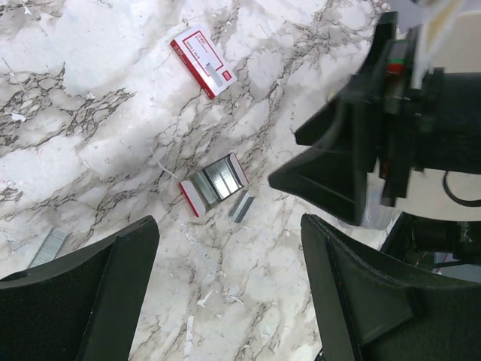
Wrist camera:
In order to align with the small box at (192,45), should the arm translate left or right?
=> The small box at (192,45)? left.
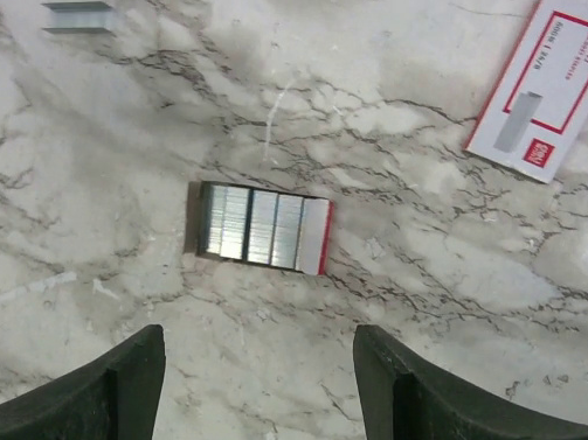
In order to align with the small box at (573,43), should the arm translate left or right?
=> The small box at (573,43)? right.
